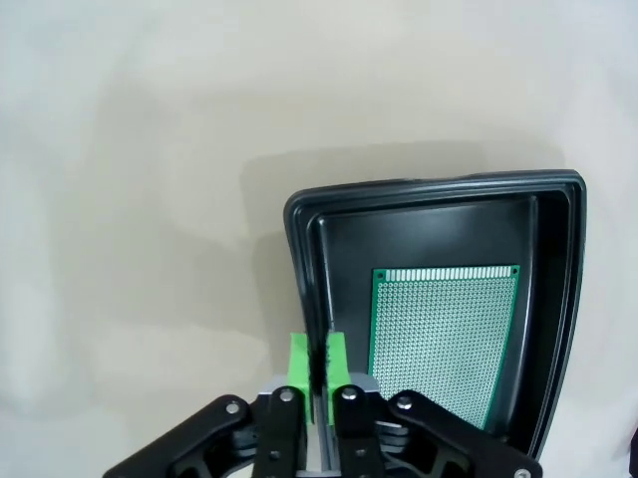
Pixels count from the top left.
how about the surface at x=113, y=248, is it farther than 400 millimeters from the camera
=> No.
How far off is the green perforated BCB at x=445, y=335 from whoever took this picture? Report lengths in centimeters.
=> Approx. 17.3 centimeters.
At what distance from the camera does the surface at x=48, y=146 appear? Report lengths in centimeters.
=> Approx. 14.6 centimeters.
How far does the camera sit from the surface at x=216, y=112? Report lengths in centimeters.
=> Approx. 14.9 centimeters.
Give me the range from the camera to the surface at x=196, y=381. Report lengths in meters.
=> Approx. 0.180 meters.
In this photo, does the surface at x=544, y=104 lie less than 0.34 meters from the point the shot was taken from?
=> Yes.
